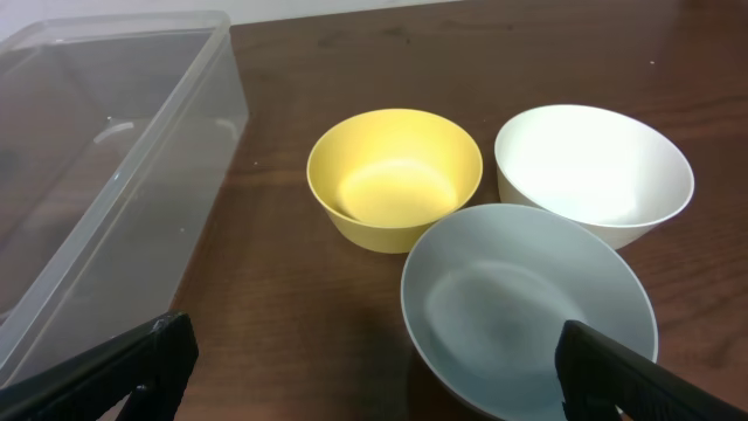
After a 500 millimetres push forward along its pointing axis, is the end effector still shy of the container at <395, 163>? Reply YES or NO.

NO.

does the tool need to go right to center on the container at <395, 163>
Reply YES or NO.

YES.

Robot, how far forward along the approach axis is the pale round cup at <590, 167> from your fingertips?

About 213 millimetres.

Left or right of the gripper: the pale round cup at <590, 167>?

Right.

